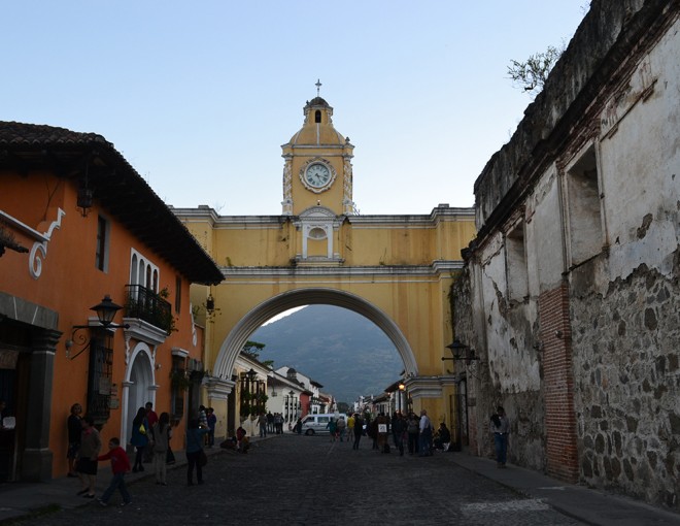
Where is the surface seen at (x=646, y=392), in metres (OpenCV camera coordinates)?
(3.72, 1.57, 9.29)

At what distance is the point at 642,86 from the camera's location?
30.6 feet

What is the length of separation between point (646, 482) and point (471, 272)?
11.6 metres

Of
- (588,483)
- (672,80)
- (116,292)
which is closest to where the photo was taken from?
(672,80)

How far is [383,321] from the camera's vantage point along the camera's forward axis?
31.6 meters

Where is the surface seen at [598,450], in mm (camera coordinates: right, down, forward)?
(3758, 2723, 11133)

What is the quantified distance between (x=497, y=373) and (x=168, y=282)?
10078mm

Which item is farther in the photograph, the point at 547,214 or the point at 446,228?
the point at 446,228

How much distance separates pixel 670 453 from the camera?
8.66 m

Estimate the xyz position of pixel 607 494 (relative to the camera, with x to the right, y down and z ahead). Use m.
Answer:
(3.68, 3.19, 10.53)

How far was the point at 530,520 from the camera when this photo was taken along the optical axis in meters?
8.88

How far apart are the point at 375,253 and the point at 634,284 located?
71.5 feet

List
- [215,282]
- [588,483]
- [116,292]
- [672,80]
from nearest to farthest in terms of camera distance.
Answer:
[672,80], [588,483], [116,292], [215,282]

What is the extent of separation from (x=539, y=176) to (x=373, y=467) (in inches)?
344

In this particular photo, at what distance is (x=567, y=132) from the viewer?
1202cm

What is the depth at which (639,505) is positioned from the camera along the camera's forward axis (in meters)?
9.24

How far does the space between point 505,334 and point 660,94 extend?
8758 millimetres

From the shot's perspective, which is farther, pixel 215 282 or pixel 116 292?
pixel 215 282

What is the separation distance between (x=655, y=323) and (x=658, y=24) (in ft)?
11.3

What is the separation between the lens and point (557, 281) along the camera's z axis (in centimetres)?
1271

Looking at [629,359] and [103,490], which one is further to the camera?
[103,490]

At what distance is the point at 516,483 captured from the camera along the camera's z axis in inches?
496

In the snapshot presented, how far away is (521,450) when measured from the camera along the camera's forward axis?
1541 centimetres
